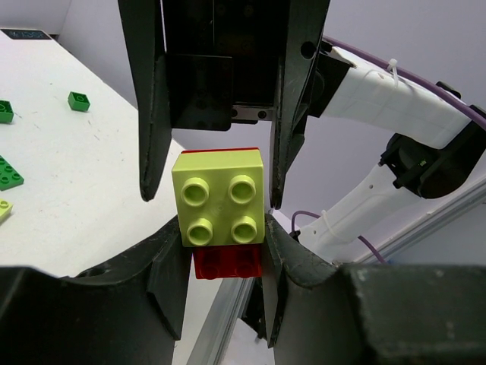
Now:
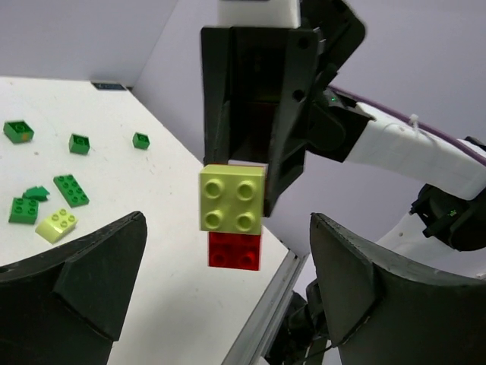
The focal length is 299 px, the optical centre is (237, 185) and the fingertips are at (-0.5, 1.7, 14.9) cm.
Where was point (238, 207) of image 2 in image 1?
[233, 212]
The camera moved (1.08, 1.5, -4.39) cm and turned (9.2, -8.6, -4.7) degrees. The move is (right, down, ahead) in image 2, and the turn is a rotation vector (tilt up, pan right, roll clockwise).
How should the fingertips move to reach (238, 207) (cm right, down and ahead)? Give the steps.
Same point in image 1: (233, 212)
Lens distortion: small
Without the rotation = (233, 212) rotated by (-9.2, 8.6, 4.7) degrees = (274, 263)
Shift in y = 263 - 207 = 56 px
Pixels from centre = 263 - 185 = 78 px
Depth = (focal length * move down - pixels from centre * move ahead) / shift = (299 * 1.5 - 78 * (-4.39)) / 56 = (448.5 - (-342.42)) / 56 = 790.92 / 56 = 14.1 cm
Right of the camera = (x - centre x) * depth / focal length = (238 - 237) * 14.1 / 299 = 0.0 cm
Down from the camera = (y - centre y) * depth / focal length = (207 - 185) * 14.1 / 299 = 1.0 cm
Offset = (right, down, depth) - fingertips = (0.0, 1.0, 14.1) - (-0.5, 1.7, 14.9) = (0.5, -0.7, -0.8) cm
Would the fingertips close on that exact spot? maybe
